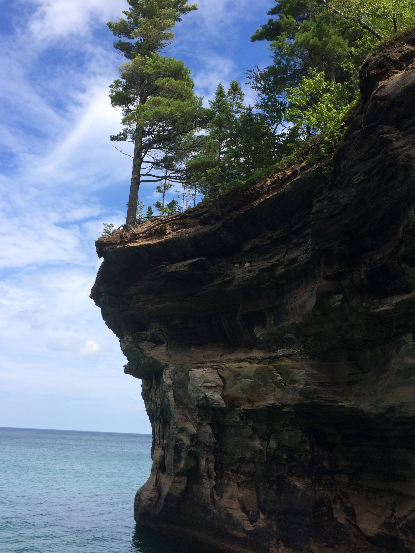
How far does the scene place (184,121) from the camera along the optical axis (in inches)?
921

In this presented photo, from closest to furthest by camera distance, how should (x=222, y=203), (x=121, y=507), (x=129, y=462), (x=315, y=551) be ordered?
(x=315, y=551), (x=222, y=203), (x=121, y=507), (x=129, y=462)

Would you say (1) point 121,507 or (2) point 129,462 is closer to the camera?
(1) point 121,507

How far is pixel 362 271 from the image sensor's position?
1202 centimetres

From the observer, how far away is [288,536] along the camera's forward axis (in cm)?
1450

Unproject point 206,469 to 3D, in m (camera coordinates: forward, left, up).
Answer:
(18.37, 0.06, -8.47)

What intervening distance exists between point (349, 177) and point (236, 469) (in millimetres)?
12388

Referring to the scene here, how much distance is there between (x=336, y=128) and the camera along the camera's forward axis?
13.1 m

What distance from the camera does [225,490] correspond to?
57.3ft

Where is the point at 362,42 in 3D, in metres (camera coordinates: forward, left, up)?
(15.62, -5.84, 8.82)

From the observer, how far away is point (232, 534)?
1631cm

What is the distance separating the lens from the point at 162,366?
823 inches

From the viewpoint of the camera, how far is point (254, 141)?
1812cm

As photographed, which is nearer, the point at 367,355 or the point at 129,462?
the point at 367,355

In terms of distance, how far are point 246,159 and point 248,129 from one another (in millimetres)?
1588

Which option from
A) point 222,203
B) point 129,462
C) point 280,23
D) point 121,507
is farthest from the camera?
point 129,462

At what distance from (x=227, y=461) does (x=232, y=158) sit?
13.8 m

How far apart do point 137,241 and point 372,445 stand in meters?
12.9

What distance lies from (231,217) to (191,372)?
6879 millimetres

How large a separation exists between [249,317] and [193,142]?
40.3 ft

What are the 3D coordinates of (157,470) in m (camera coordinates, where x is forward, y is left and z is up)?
(21.57, 2.60, -9.96)

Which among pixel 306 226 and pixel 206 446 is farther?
pixel 206 446

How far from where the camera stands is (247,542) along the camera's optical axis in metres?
15.7
